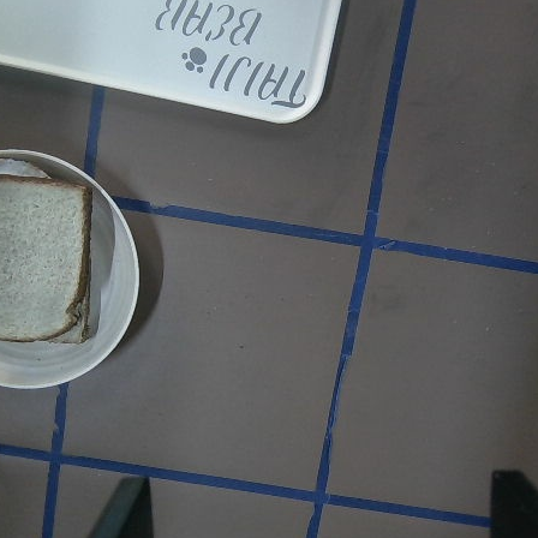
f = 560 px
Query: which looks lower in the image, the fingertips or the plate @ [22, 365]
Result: the fingertips
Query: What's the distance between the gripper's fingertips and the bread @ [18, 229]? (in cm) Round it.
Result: 37 centimetres
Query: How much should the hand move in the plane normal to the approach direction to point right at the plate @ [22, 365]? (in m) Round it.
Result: 0.24 metres to the left, 0.05 metres down
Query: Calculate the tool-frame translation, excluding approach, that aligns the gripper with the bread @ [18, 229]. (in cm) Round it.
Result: 22 centimetres to the left, 8 centimetres up
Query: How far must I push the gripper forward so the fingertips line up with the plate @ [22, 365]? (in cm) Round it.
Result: 33 centimetres
